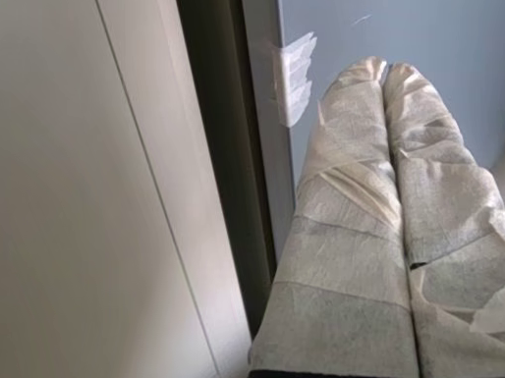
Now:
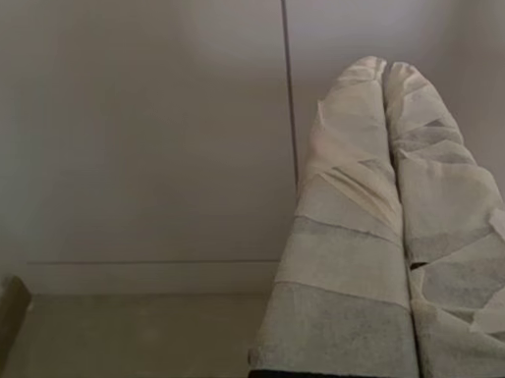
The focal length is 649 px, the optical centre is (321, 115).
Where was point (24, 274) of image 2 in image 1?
out of view
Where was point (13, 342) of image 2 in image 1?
out of view
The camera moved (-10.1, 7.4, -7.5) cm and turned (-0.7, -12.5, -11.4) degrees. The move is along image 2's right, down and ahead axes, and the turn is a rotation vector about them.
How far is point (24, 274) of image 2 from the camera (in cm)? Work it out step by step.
Match in image 1: out of view, so can't triangulate
Depth by eye: about 106.7 cm
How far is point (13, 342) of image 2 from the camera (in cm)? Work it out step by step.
Match in image 1: out of view, so can't triangulate
Depth by eye: about 106.2 cm
